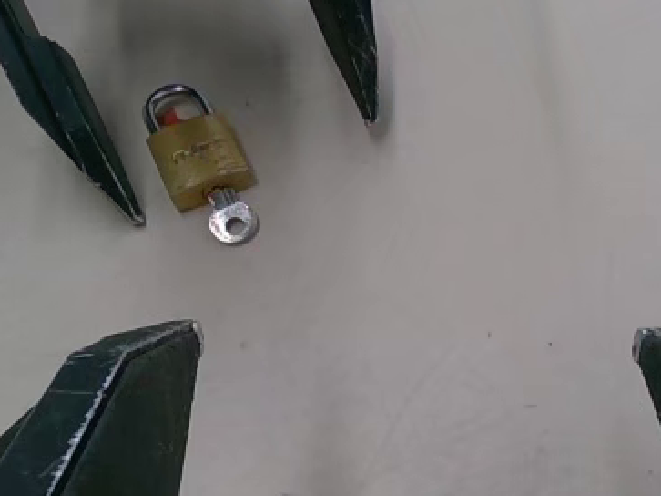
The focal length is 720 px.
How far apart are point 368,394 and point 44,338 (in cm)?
8.6

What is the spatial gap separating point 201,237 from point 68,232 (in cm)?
3.8

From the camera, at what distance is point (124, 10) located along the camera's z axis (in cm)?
24.7

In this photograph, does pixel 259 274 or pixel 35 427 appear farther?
pixel 259 274

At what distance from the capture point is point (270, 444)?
174 mm

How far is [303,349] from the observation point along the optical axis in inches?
7.33

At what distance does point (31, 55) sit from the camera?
0.626 feet

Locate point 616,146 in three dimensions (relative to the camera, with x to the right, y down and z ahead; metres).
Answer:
(0.087, -0.030, 0.216)

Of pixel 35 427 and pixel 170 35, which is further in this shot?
pixel 170 35

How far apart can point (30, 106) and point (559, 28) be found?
0.166m

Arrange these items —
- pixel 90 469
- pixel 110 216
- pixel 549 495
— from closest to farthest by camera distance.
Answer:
pixel 90 469 → pixel 549 495 → pixel 110 216

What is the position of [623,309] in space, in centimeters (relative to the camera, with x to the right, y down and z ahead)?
(7.8, 1.6, 18.7)

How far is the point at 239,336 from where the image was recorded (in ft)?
0.620

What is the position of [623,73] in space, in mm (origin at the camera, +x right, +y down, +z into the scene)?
(95, -56, 231)

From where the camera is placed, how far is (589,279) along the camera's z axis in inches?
7.57

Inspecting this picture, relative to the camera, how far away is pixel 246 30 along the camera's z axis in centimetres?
24.2

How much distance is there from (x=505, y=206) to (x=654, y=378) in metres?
0.114

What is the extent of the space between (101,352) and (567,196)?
0.532ft

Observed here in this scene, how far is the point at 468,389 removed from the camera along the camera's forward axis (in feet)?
0.586

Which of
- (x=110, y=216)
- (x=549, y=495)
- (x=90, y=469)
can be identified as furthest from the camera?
(x=110, y=216)

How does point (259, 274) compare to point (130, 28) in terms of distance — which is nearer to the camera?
point (259, 274)

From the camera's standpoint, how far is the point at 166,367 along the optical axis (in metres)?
0.089
